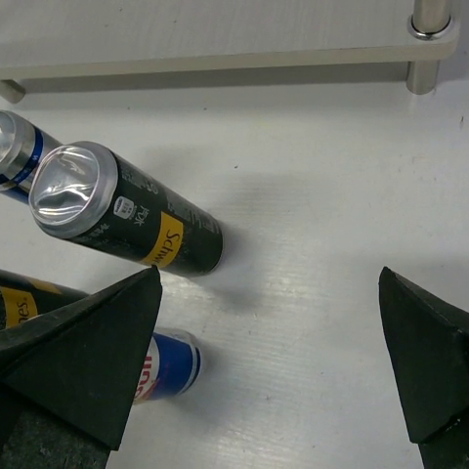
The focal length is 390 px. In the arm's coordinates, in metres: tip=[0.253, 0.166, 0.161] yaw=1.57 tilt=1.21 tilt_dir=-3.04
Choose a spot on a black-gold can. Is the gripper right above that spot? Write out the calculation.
Black-gold can: at (92, 200)
Where the gripper would land: (331, 320)
Gap right in the image ~ -0.095 m
Gap up in the image ~ 0.046 m
Image right, in the arm's axes = (cos(yaw), sin(yaw)) = (cos(1.57), sin(1.57)) = (0.001, 1.000)
Image up, in the arm's axes = (-sin(yaw), cos(yaw)) = (-1.000, 0.001)
Move = gap right * image right + gap up * image up = -0.095 * (0.001, 1.000) + 0.046 * (-1.000, 0.001) = (-0.046, -0.095) m
Target = tip + move = (0.253, 0.166) + (-0.046, -0.095) = (0.207, 0.071) m
Length of the move = sqrt((-0.046)**2 + (-0.095)**2) = 0.106 m
Lined up (within 0.02 m)? 0.106 >= 0.02, so no
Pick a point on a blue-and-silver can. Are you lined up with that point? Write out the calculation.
Blue-and-silver can: at (3, 147)
Where the gripper would land: (331, 320)
Gap right in the image ~ -0.180 m
Gap up in the image ~ 0.096 m
Image right, in the arm's axes = (cos(yaw), sin(yaw)) = (cos(1.57), sin(1.57)) = (0.001, 1.000)
Image up, in the arm's axes = (-sin(yaw), cos(yaw)) = (-1.000, 0.001)
Move = gap right * image right + gap up * image up = -0.180 * (0.001, 1.000) + 0.096 * (-1.000, 0.001) = (-0.096, -0.180) m
Target = tip + move = (0.253, 0.166) + (-0.096, -0.180) = (0.157, -0.014) m
Length of the move = sqrt((-0.096)**2 + (-0.180)**2) = 0.204 m
Lined up (within 0.02 m)? 0.204 >= 0.02, so no
